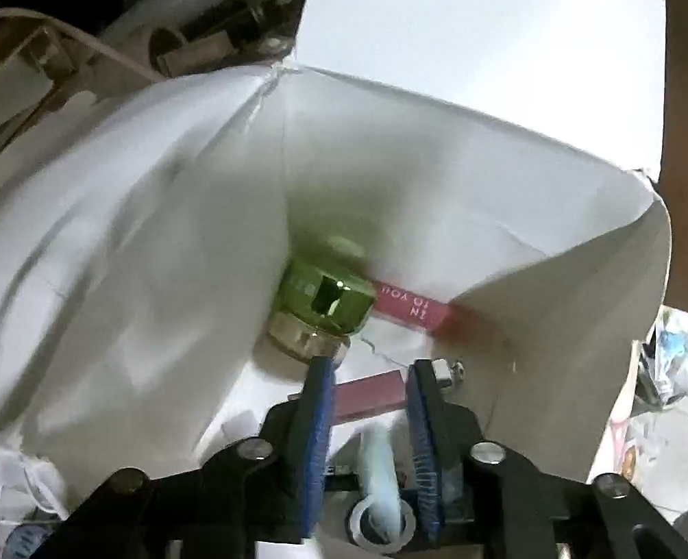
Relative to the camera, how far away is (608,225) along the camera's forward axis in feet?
0.46

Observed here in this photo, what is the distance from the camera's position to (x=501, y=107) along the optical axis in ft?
0.40

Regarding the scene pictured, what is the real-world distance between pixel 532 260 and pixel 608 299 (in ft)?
0.18

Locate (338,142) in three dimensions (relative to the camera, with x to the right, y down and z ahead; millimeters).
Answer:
(-2, -53, 157)

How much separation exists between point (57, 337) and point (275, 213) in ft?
0.37

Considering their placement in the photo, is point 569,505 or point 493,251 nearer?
point 569,505

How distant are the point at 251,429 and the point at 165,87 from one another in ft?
0.56

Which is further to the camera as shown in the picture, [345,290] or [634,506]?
[345,290]

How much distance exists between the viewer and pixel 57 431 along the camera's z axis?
8.8 cm

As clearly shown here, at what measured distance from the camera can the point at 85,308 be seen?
9.4 cm

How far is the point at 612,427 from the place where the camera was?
0.09m

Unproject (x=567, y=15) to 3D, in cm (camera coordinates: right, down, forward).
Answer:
(7.3, -8.7, 10.4)

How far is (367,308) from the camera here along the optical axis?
0.21 metres

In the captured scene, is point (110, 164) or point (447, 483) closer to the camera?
point (447, 483)

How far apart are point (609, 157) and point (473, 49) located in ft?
0.20

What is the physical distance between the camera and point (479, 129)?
131 mm

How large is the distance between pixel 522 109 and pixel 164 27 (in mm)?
276

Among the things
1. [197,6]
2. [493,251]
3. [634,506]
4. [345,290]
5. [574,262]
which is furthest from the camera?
[197,6]

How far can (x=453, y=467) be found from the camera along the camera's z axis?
7.3 centimetres

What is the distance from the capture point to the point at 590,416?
0.10 meters

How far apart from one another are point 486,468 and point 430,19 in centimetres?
12.8

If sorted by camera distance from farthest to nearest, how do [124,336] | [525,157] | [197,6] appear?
[197,6]
[525,157]
[124,336]

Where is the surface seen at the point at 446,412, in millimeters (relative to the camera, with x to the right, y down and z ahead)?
(23, 31, 92)
